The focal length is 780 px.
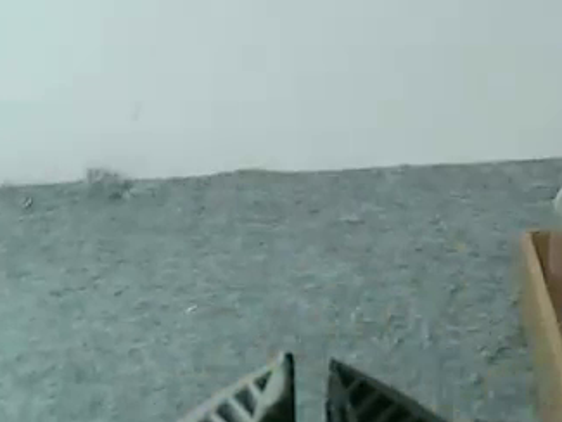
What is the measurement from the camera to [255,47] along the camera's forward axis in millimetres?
510

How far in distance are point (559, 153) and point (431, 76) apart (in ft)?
0.355

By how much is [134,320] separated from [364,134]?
0.202 m

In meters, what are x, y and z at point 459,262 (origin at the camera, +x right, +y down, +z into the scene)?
(0.103, 0.030, 0.445)

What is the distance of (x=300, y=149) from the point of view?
0.547m

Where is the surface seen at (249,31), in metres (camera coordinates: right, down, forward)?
(-0.019, -0.113, 0.504)

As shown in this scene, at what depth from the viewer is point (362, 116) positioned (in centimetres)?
52.8

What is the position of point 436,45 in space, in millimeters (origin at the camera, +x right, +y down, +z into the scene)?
(100, -106, 496)

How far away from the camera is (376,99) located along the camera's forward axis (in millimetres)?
521

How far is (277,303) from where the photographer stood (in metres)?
0.434

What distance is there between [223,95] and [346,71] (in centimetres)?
8.4

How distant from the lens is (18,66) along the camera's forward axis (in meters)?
0.534

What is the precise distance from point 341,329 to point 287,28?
202 mm

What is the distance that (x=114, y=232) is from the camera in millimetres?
518

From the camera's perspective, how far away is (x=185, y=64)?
0.521 metres

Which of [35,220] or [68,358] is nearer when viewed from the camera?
[68,358]

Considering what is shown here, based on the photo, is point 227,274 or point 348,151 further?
point 348,151

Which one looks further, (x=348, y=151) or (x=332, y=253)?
(x=348, y=151)

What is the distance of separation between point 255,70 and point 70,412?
0.804 ft

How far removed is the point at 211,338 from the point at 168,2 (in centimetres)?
21.5

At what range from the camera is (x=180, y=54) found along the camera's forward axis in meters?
0.518
